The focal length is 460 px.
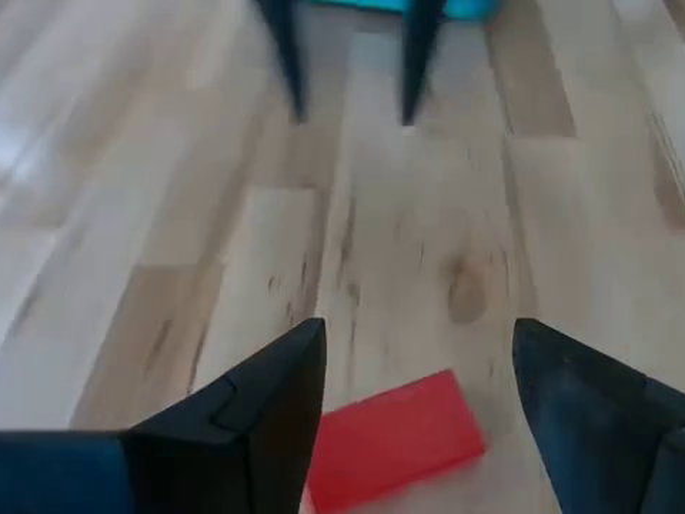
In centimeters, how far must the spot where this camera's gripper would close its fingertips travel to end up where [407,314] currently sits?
9.1

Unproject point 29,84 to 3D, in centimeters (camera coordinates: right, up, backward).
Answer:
(-20.4, 11.3, -32.0)

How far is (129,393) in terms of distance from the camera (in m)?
0.191

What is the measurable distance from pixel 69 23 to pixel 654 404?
436 mm

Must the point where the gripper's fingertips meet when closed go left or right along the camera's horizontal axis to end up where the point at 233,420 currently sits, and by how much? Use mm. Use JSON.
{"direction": "left", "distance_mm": 34}

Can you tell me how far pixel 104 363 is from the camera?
199 millimetres

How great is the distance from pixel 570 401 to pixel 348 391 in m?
0.115

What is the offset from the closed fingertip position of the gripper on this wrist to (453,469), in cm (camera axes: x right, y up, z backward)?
(1.9, -5.4, -5.0)

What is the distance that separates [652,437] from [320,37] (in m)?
0.330

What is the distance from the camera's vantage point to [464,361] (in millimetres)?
184

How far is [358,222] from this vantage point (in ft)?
0.757

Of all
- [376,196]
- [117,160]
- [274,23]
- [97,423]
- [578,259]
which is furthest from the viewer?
[117,160]

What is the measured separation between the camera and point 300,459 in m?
0.084

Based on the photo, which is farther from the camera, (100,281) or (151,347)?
(100,281)

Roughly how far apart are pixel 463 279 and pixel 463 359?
3.9cm

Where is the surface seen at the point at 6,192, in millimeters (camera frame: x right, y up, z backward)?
(-179, 35, -263)

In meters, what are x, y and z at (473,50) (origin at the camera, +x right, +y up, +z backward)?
(0.089, 0.141, -0.308)

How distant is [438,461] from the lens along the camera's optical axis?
15.5 cm

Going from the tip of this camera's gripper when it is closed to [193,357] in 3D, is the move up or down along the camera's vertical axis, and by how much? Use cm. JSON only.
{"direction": "down", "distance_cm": 2.2}

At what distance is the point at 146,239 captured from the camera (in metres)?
0.236

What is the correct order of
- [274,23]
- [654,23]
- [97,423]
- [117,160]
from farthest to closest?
[654,23]
[117,160]
[97,423]
[274,23]

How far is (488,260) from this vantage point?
0.692 feet

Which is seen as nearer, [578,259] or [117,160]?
[578,259]

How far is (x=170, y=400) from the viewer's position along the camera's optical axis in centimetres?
18.7

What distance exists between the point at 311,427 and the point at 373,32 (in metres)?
0.309

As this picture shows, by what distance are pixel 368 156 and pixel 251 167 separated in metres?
0.065

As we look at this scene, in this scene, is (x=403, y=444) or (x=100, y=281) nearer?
(x=403, y=444)
